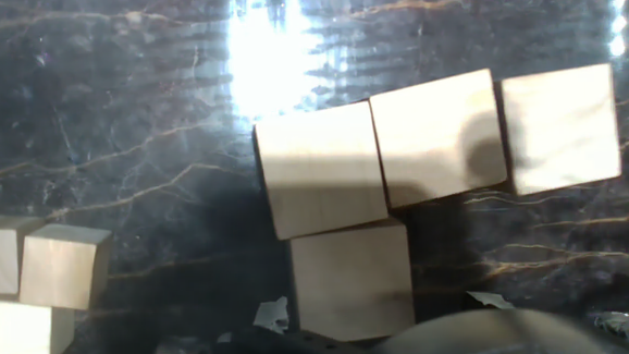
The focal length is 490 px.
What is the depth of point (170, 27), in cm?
23.7
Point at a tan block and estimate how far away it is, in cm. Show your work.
Pixel: (66, 249)
Edges: (24, 262), (107, 270)
Apparent span = √((107 − 24)² + (270 − 262)²) = 83 px
Actual span ≈ 3.7 cm
Depth = focal length × actual span / apparent span = 490 × 3.7 / 83 = 21.8 cm
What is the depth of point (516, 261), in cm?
26.5
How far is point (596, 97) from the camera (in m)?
0.206
